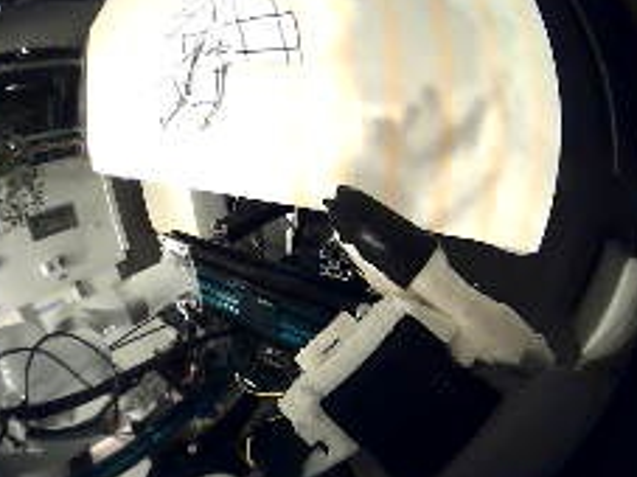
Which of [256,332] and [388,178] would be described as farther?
[256,332]

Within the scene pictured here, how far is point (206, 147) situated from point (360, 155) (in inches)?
11.85

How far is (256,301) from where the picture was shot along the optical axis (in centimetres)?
36.5

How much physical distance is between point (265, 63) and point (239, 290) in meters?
0.396

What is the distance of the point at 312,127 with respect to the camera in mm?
279

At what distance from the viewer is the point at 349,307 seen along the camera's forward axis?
12.25 inches

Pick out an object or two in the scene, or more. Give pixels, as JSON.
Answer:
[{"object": "cloth", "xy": [228, 51]}]

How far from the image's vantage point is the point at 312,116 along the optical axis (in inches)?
10.75

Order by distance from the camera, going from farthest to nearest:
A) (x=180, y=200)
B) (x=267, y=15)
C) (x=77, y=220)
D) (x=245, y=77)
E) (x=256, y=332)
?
(x=77, y=220) → (x=180, y=200) → (x=256, y=332) → (x=245, y=77) → (x=267, y=15)

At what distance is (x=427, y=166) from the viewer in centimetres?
24.9

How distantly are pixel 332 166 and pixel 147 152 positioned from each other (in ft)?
1.774

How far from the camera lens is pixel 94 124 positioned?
580 mm

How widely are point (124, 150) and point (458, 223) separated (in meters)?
0.921

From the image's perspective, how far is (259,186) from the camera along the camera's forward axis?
350 mm

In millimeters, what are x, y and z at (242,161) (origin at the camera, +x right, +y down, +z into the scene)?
(-130, -135, 342)

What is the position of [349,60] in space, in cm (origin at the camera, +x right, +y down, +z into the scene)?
(5.3, -22.7, 22.4)

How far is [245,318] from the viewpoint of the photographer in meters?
0.404

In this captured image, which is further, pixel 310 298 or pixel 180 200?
pixel 180 200
